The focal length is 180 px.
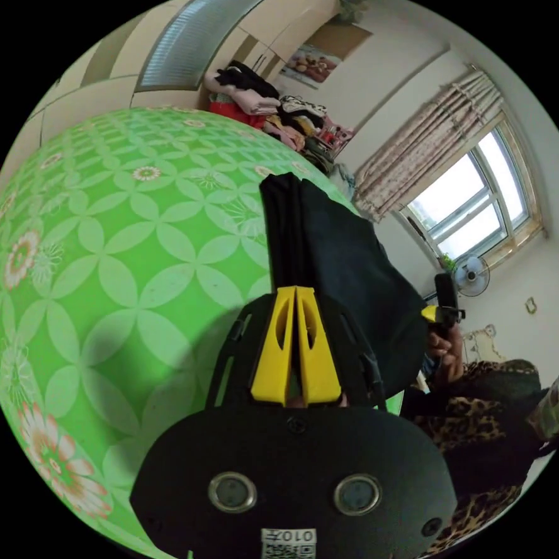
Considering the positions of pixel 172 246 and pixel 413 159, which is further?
pixel 413 159

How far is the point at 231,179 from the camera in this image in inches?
11.16

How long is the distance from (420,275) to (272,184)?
8.430 ft

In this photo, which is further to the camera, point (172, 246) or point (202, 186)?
point (202, 186)

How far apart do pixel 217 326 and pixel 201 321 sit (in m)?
0.015

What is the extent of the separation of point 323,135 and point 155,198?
1.839 m

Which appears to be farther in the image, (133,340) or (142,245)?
(142,245)

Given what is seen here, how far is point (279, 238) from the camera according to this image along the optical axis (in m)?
0.238

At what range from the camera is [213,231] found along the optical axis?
20.4cm

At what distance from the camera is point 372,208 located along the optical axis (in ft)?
5.040

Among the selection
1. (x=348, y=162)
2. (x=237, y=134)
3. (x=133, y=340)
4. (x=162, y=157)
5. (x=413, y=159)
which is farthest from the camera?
(x=348, y=162)

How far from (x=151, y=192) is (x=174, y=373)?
8.65 inches

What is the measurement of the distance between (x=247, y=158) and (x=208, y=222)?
26.5 centimetres

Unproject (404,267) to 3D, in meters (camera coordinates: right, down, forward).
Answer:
(1.645, -0.185, 1.989)

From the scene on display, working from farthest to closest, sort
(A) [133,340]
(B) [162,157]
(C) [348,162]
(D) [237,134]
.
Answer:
(C) [348,162] > (D) [237,134] > (B) [162,157] > (A) [133,340]

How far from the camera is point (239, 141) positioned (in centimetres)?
40.7

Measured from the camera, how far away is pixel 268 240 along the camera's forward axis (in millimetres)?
244

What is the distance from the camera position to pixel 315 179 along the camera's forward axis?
523 mm

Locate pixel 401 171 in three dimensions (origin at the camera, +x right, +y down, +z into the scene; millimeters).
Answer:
(1074, -995, 1195)

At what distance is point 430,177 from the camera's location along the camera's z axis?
1257 mm

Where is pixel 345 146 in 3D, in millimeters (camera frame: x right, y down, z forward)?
(620, -1301, 1370)

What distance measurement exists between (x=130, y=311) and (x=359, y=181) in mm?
1872

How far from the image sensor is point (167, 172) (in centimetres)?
21.7
